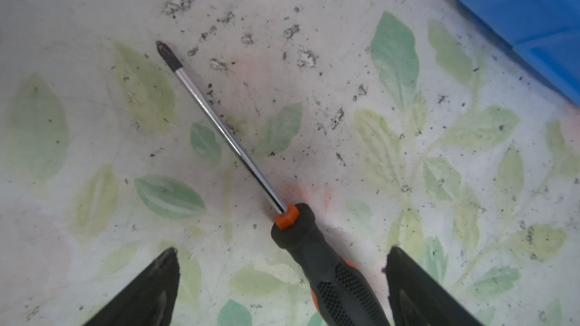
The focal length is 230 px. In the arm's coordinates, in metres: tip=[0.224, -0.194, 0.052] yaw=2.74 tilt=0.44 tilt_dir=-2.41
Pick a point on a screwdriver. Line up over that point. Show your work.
Screwdriver: pixel (338, 284)
Where the gripper would land: (271, 229)
Offset right in the image ≈ 0.034 m
Offset up in the image ≈ -0.026 m
Image right, in the arm's axes = (cos(yaw), sin(yaw)) = (cos(2.74), sin(2.74)) = (-0.920, 0.391)
Image up, in the arm's axes = (-sin(yaw), cos(yaw)) = (-0.391, -0.920)
Move = offset right * image right + offset up * image up = 0.034 * (-0.920, 0.391) + (-0.026) * (-0.391, -0.920) = (-0.021, 0.037) m
Target = tip + move = (0.224, -0.194) + (-0.021, 0.037) = (0.203, -0.157) m
Length of the move = sqrt((-0.021)^2 + 0.037^2) = 0.043 m
Already lined up (within 0.02 m)? 0.043 >= 0.02, so no
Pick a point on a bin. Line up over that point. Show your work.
Bin: pixel (555, 1)
Where the gripper would land: (271, 229)
Offset right in the image ≈ 0.112 m
Offset up in the image ≈ 0.100 m
Image right, in the arm's axes = (cos(yaw), sin(yaw)) = (cos(2.74), sin(2.74)) = (-0.920, 0.391)
Image up, in the arm's axes = (-sin(yaw), cos(yaw)) = (-0.391, -0.920)
Move = offset right * image right + offset up * image up = 0.112 * (-0.920, 0.391) + 0.100 * (-0.391, -0.920) = (-0.142, -0.048) m
Target = tip + move = (0.224, -0.194) + (-0.142, -0.048) = (0.082, -0.242) m
Length of the move = sqrt((-0.142)^2 + (-0.048)^2) = 0.150 m
Already lined up (within 0.02 m)? 0.150 >= 0.02, so no
